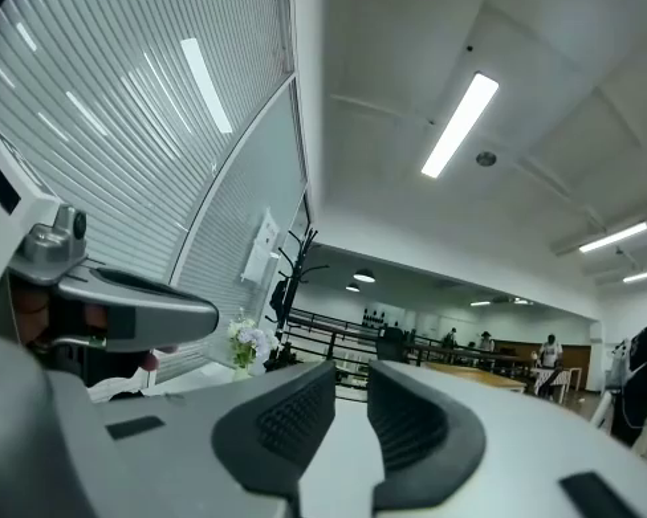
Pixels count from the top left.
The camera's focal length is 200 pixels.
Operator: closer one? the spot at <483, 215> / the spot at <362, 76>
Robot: spot at <362, 76>
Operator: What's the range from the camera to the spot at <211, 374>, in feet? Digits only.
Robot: 2.7
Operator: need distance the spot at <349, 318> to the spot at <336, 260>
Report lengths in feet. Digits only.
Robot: 5.2
